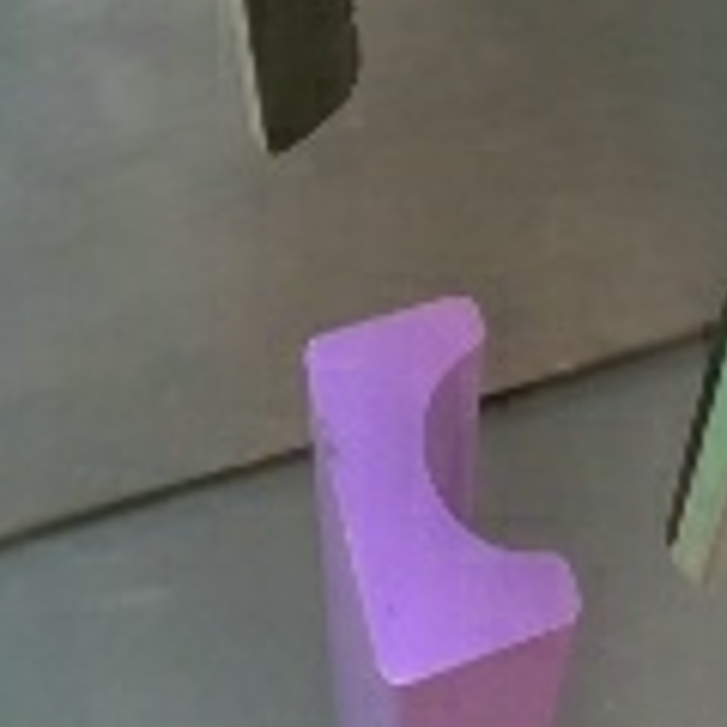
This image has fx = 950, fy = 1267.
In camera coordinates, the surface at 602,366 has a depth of 373 mm.
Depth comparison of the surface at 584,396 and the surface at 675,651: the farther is the surface at 584,396.
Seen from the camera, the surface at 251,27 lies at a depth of 149 mm.
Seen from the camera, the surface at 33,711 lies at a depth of 312 mm.
